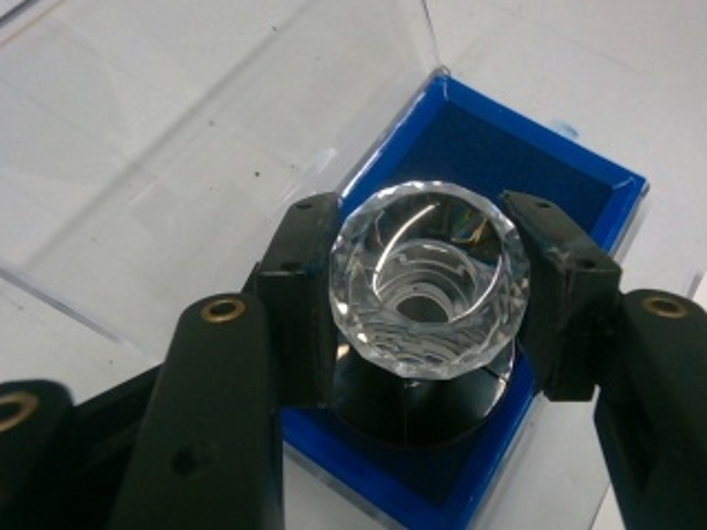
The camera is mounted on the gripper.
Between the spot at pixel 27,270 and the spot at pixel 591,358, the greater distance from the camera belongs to the spot at pixel 27,270.
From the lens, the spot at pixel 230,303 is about eight centimetres away.
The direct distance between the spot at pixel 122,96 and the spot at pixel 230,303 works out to fifteen centimetres.
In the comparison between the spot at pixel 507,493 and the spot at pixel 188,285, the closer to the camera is the spot at pixel 507,493.
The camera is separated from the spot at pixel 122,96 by twenty centimetres.
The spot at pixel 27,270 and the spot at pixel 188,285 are five centimetres apart.
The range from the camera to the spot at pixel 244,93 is nineteen centimetres.
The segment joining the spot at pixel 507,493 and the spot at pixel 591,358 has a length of seven centimetres.
